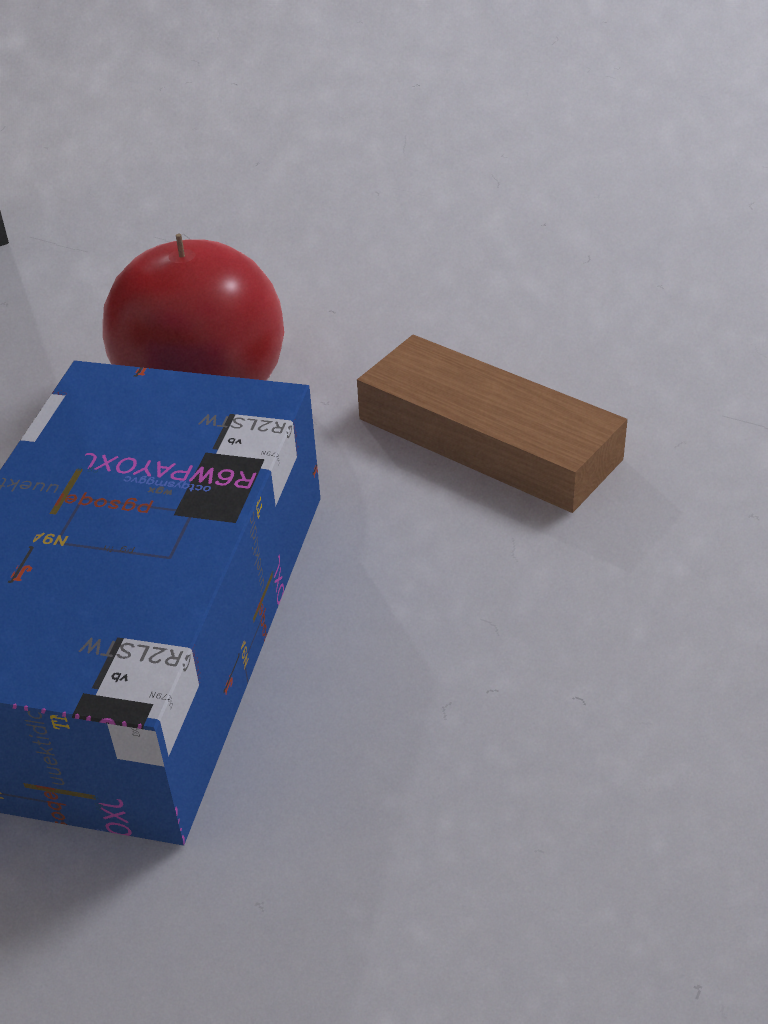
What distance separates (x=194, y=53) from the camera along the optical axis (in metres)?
0.911

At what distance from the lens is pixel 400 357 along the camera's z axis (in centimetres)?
59.9

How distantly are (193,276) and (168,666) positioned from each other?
0.210m

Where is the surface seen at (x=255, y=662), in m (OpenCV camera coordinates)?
(-0.048, 0.056, 0.494)

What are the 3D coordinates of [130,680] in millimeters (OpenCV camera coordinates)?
(-78, 52, 411)

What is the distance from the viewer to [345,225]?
731mm

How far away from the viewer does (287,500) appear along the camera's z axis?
1.676 feet

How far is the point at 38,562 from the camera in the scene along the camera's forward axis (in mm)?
452

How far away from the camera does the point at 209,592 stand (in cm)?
43.8

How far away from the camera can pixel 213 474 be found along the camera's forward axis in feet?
1.585

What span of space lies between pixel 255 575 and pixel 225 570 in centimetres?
3.5

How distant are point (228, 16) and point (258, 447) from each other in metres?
0.574

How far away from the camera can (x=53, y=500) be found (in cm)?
47.6

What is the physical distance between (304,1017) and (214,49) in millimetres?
707

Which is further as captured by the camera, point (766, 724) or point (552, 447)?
point (552, 447)

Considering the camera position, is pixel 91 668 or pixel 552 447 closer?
pixel 91 668

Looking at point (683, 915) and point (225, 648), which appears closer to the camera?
point (683, 915)
